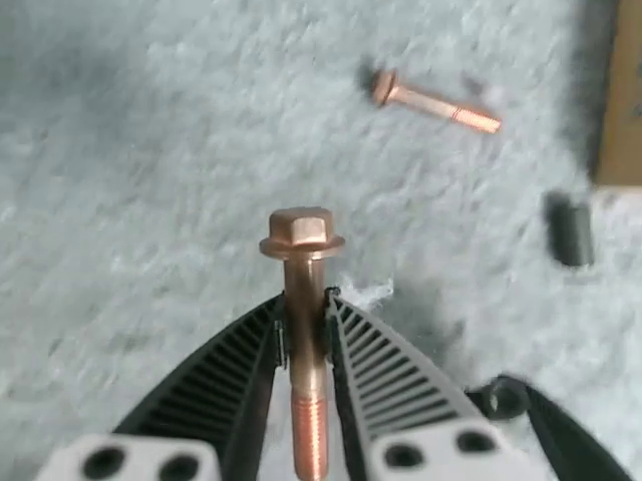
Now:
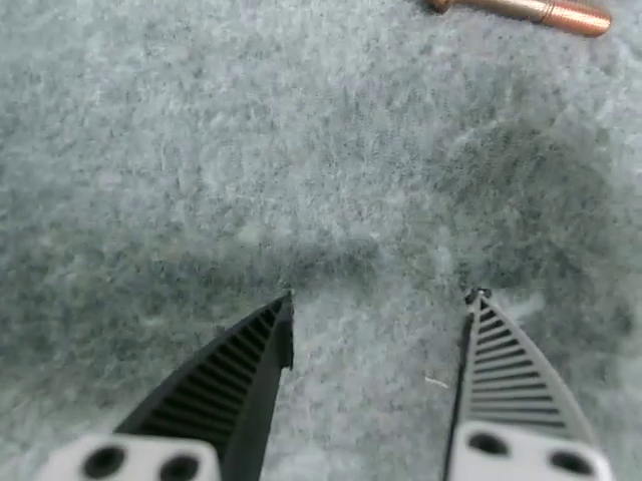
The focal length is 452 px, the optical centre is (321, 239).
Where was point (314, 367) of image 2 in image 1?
hidden
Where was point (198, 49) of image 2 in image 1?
[207, 116]
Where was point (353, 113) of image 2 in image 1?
[309, 171]
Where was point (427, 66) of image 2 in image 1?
[365, 143]
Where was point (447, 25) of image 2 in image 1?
[383, 114]
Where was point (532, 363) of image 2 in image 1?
on the gripper
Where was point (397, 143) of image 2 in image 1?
[335, 196]
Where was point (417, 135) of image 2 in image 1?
[349, 193]
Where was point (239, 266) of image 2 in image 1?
[220, 267]
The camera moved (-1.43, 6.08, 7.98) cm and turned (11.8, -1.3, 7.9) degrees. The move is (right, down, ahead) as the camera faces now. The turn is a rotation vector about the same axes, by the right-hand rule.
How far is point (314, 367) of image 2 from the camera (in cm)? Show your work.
In image 1: hidden, so can't triangulate
Estimated depth ≈ 14.9 cm
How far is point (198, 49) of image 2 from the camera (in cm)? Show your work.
In image 1: (207, 116)
Lens distortion: small
Corrected for the turn = (207, 116) rotated by (-11.8, 1.3, -7.9) degrees = (212, 227)
Parallax in y = 227 - 49 = 178 px
Pixels from centre = 227 - 239 = -12 px
Depth = (focal length · move down - pixels from centre · move ahead) / parallax = (452 · 6.08 - (-12) · 7.98) / 178 = (2748.16 - (-95.76)) / 178 = 2843.92 / 178 = 16.0 cm
